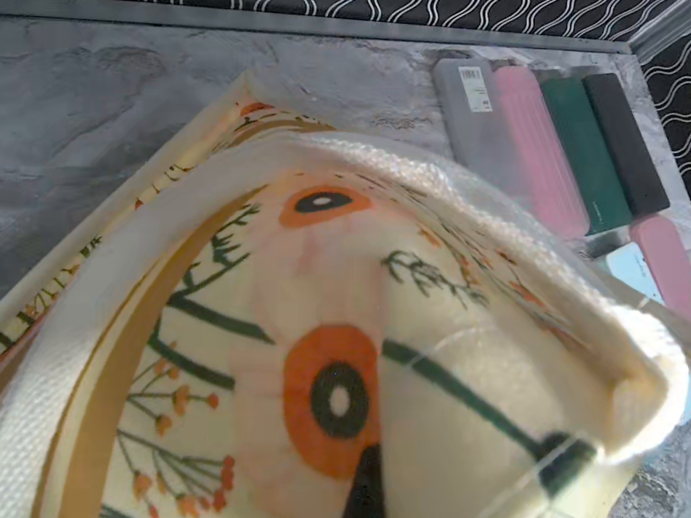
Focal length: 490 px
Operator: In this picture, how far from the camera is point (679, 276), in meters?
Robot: Its depth is about 0.612 m.
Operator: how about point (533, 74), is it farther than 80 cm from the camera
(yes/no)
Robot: No
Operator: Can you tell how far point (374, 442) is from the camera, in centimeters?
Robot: Depth: 9.7 cm.
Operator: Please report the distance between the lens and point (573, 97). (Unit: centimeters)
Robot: Roughly 61.1 cm from the viewpoint.
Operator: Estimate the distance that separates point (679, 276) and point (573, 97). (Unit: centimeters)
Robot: It comes to 26.8 cm.
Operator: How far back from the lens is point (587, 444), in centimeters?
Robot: 8.8 cm from the camera.
